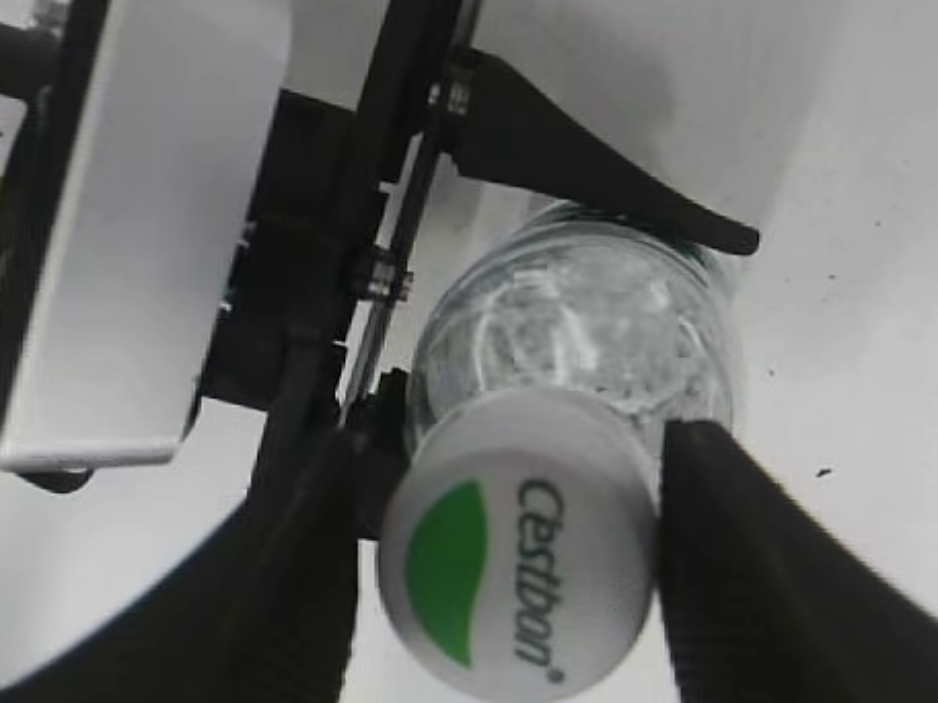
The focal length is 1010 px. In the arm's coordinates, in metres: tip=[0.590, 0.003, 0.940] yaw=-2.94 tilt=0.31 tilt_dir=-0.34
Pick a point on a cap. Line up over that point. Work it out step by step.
Cap: pixel (515, 576)
Where the gripper would land: (509, 498)
Gap right in the picture ≈ 0.004 m
Gap up in the picture ≈ -0.002 m
Picture right, in the arm's axes = (cos(yaw), sin(yaw)) = (cos(-2.94), sin(-2.94)) = (-0.980, -0.200)
Picture up, in the arm's axes = (-sin(yaw), cos(yaw)) = (0.200, -0.980)
Move = gap right × picture right + gap up × picture up = 0.004 × (-0.980, -0.200) + (-0.002) × (0.200, -0.980) = (-0.004, 0.001) m
Target = tip + move = (0.590, 0.003) + (-0.004, 0.001) = (0.586, 0.004) m
Length of the move = √((-0.004)² + 0.001²) = 0.004 m
Lined up already (within 0.02 m)? 0.004 < 0.02, so yes
